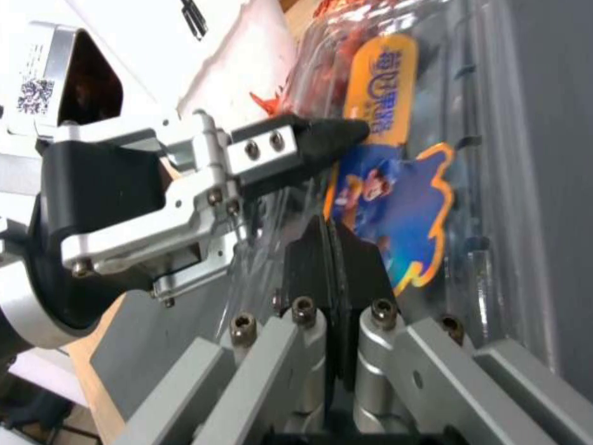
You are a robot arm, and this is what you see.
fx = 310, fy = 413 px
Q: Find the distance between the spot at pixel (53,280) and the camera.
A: 5.1 inches
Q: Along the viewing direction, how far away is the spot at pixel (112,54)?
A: 42.9 inches
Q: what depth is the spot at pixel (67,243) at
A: 4.3 inches
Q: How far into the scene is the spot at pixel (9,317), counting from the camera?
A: 5.0 inches
